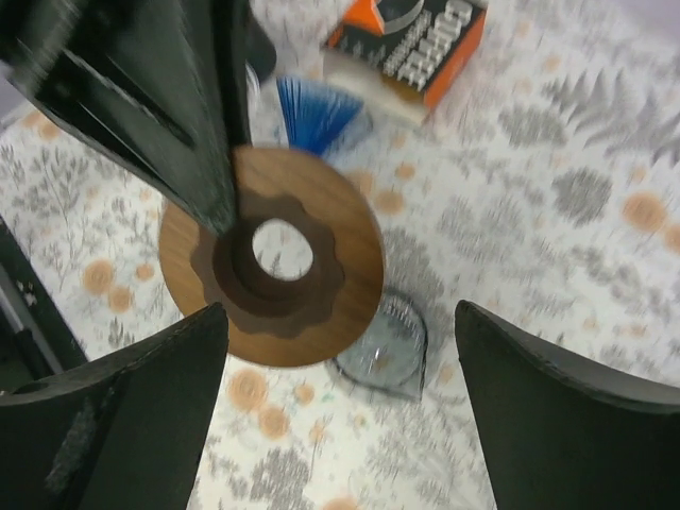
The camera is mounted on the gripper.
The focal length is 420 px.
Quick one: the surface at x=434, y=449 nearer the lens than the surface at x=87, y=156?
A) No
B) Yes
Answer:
B)
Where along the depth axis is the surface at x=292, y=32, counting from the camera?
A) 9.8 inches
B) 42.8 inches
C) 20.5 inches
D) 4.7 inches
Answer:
C)
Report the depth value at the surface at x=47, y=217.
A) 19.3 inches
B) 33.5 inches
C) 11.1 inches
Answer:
A)
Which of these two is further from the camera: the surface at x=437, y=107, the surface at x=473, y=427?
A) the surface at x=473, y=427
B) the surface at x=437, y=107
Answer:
B)
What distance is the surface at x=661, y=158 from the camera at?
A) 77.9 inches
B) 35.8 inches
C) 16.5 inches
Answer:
C)
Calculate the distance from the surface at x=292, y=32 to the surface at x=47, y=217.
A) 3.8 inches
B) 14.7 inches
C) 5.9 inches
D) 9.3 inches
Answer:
B)
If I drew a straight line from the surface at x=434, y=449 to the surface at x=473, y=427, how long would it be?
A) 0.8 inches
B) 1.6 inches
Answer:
B)
